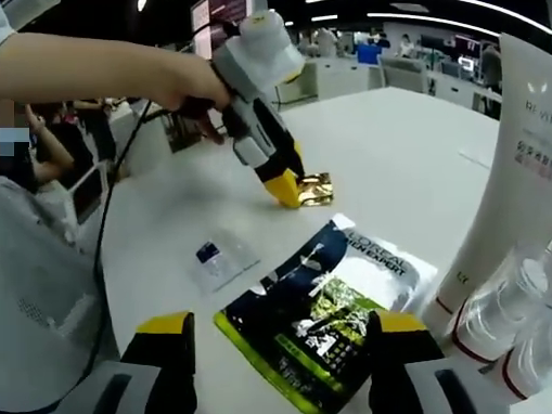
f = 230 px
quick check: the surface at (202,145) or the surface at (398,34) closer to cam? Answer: the surface at (202,145)
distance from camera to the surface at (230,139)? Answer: approximately 48.0cm
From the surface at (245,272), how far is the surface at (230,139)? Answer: approximately 35.4cm
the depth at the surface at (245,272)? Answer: approximately 20.2cm
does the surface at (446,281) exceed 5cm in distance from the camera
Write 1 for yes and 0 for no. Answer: 1
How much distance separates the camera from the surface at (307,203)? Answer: approximately 26.8cm
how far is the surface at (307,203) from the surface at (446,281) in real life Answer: approximately 17.8cm
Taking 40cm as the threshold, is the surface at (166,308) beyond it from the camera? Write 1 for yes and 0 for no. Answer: 0
